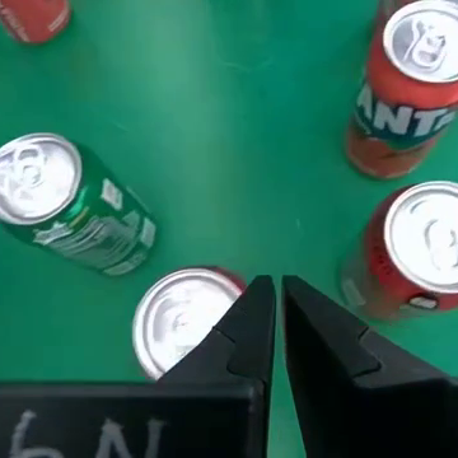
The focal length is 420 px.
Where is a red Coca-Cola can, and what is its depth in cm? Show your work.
Location: (420, 266)
Edges: (412, 186), (430, 311)
Size in pixels = sqrt((430 - 412)**2 + (311 - 186)**2) = 126 px
True size ~ 6.1 cm
Depth = focal length * true size / size in pixels = 420 * 6.1 / 126 = 20.3 cm
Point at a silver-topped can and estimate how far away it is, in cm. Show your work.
Location: (59, 201)
Edges: (47, 248), (93, 155)
Size in pixels = sqrt((93 - 47)**2 + (248 - 155)**2) = 104 px
True size ~ 5.7 cm
Depth = focal length * true size / size in pixels = 420 * 5.7 / 104 = 23.0 cm
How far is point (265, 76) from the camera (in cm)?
37.0
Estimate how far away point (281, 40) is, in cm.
38.0
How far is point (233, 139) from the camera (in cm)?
35.5
